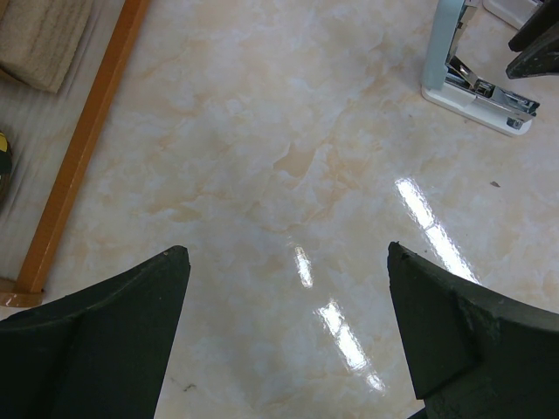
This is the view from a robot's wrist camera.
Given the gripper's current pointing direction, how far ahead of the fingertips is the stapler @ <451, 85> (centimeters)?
20.0 centimeters.
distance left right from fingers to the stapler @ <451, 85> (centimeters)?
14.6 centimeters right.
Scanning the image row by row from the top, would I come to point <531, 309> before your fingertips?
No.
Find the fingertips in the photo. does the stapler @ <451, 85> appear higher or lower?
Higher.
